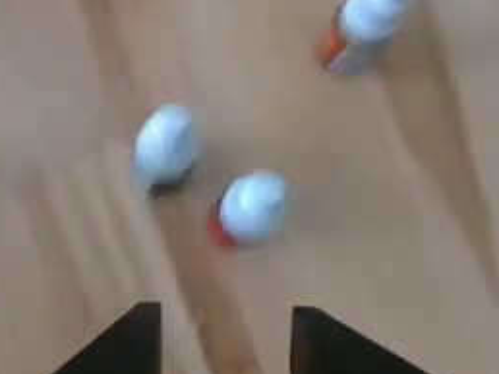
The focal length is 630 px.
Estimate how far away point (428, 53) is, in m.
0.236
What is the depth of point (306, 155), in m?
0.223
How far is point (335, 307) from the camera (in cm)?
21.5
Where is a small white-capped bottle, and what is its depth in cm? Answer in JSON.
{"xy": [250, 210], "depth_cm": 17.2}
